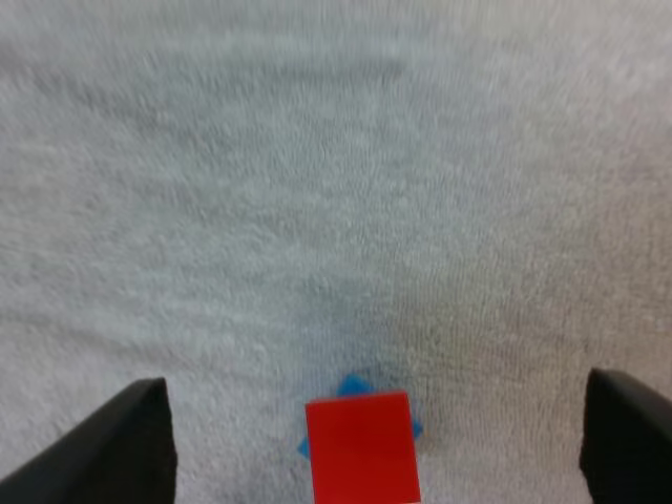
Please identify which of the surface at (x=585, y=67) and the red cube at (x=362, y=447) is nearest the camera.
The red cube at (x=362, y=447).
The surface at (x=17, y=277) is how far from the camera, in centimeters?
Approx. 31.7 centimeters.
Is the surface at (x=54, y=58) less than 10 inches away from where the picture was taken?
No.
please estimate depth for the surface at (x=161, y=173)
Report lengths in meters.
Approx. 0.319 meters.
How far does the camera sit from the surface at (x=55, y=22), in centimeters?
Approx. 32.2 centimeters.
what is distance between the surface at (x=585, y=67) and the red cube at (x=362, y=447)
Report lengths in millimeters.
Approx. 215 millimeters.
